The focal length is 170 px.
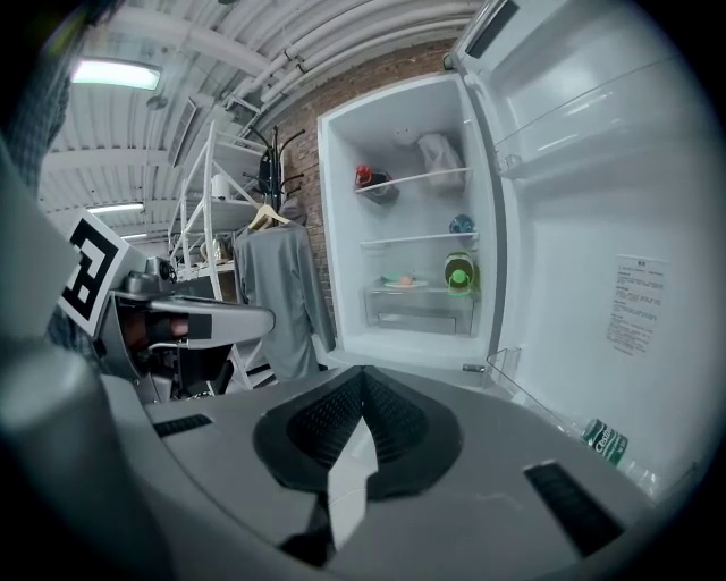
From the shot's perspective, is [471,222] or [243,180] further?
[243,180]

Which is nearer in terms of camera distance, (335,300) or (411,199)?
(335,300)

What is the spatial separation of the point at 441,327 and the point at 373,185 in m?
0.536

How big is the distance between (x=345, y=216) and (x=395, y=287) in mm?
294

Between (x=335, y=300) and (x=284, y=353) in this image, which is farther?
(x=284, y=353)

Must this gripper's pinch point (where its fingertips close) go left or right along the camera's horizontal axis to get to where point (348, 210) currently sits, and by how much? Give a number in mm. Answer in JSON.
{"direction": "left", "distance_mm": 46}

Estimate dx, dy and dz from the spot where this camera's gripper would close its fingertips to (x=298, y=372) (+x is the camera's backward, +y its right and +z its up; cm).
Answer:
(-72.6, -34.3, -41.1)

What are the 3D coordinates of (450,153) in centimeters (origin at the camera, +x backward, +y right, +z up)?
(-48.6, 31.1, 47.5)

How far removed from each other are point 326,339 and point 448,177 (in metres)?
0.826

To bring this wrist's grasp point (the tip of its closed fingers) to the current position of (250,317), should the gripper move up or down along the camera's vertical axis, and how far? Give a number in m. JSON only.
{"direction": "up", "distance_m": 0.027}

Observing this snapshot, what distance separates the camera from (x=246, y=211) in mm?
1167

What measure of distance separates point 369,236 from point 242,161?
1377mm

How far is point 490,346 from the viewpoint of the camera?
30.8cm

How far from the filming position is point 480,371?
37.5 cm

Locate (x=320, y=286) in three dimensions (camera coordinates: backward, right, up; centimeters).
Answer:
(-75.6, -19.6, -0.1)

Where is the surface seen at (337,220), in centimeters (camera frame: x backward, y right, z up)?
(-51.3, -8.3, 20.5)

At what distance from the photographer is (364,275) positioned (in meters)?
0.670

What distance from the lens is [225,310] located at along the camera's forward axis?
0.111 meters

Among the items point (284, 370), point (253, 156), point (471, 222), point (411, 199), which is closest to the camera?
point (471, 222)

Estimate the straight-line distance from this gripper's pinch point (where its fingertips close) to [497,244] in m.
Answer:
0.332

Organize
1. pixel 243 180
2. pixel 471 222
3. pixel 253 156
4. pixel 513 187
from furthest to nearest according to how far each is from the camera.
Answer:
pixel 243 180, pixel 253 156, pixel 471 222, pixel 513 187

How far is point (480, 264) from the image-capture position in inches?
18.38

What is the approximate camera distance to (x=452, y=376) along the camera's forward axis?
0.385 metres

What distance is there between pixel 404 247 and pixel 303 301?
1.818 feet

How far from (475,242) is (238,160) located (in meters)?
1.737

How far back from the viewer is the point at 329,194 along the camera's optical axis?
48.5cm

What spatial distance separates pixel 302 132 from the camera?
0.694 metres
